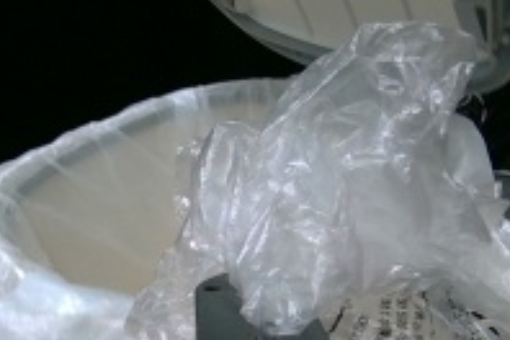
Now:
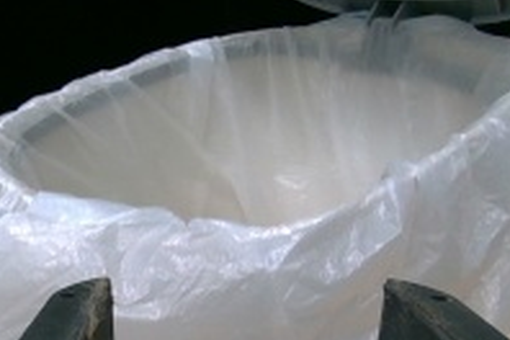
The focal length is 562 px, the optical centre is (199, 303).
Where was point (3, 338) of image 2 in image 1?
out of view
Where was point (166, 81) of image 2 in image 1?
[153, 128]
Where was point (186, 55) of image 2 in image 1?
[172, 104]
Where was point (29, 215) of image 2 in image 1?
[17, 302]
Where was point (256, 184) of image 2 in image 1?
hidden
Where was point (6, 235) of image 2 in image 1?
out of view
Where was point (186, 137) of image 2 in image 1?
[172, 178]
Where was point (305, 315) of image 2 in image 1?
out of view
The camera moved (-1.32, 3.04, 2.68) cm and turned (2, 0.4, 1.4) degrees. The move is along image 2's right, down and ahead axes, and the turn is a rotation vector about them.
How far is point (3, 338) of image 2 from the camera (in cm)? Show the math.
In image 1: out of view, so can't triangulate
Depth ≈ 14.6 cm
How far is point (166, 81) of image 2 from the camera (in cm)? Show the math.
In image 1: (153, 128)
Lens distortion: small
Corrected for the turn = (153, 128) rotated by (-2, -0.4, -1.4) degrees = (146, 150)
Disparity in y = 150 − 81 = 69 px
Pixels from centre = 150 − 303 = -153 px
Depth = (focal length × move down − pixels from centre × move ahead) / disparity = (562 × 3.04 − (-153) × 2.68) / 69 = (1708.48 − (-410.04)) / 69 = 2118.52 / 69 = 30.7 cm
